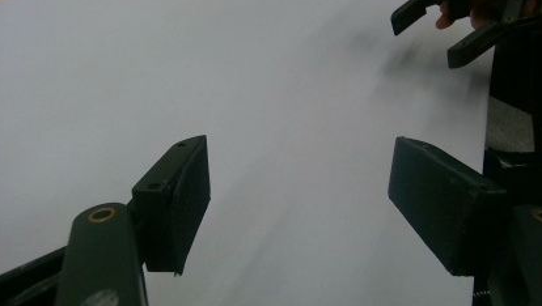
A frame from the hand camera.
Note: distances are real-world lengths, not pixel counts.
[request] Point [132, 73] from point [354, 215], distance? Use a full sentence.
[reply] The segment joining point [132, 73] and point [354, 215] has a length of 0.227 metres.
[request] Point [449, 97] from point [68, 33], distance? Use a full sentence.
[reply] The segment joining point [449, 97] and point [68, 33] has a length of 0.403 metres.
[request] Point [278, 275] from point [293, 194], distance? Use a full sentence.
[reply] The segment joining point [278, 275] and point [293, 194] has a length of 0.058 metres.
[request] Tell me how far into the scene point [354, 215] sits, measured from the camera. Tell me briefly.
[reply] The camera sees point [354, 215] at a depth of 0.205 metres.
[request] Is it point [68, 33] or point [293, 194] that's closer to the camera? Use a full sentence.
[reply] Comparing point [68, 33] and point [293, 194], the smaller distance from the camera belongs to point [293, 194].
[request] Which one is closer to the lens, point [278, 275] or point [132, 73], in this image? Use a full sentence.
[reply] Checking point [278, 275] against point [132, 73], the one with less depth is point [278, 275].
